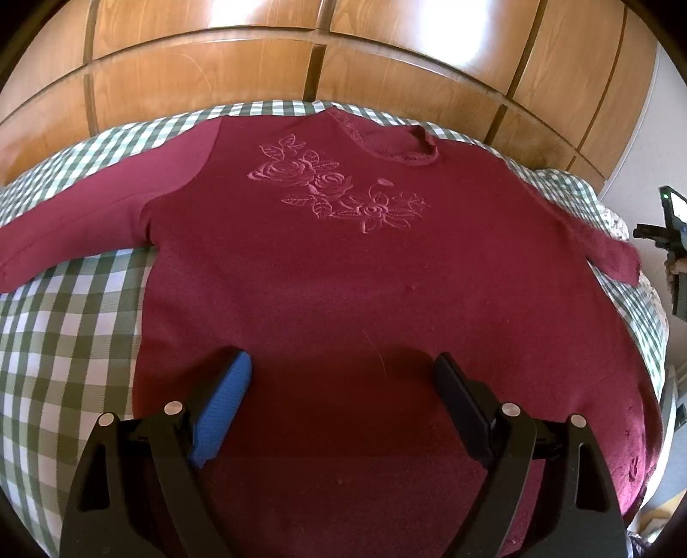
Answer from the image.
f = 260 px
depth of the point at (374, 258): 0.142 metres
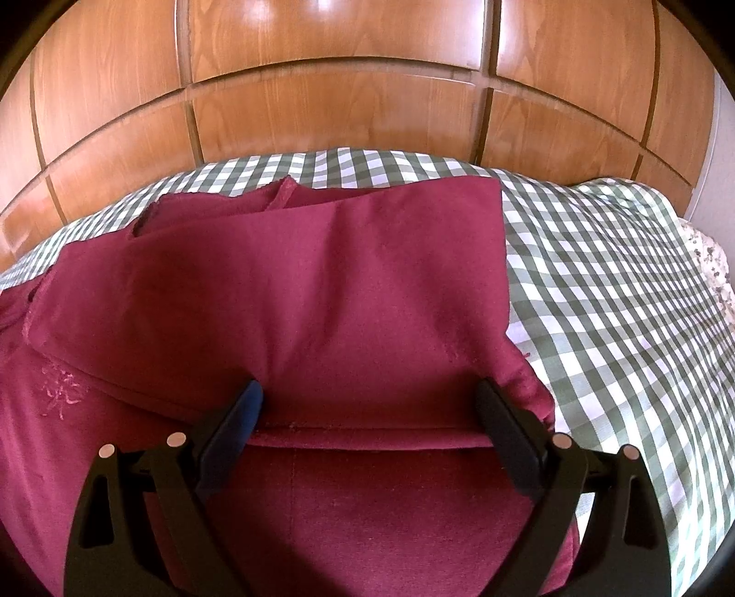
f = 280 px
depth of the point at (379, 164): 0.265 metres
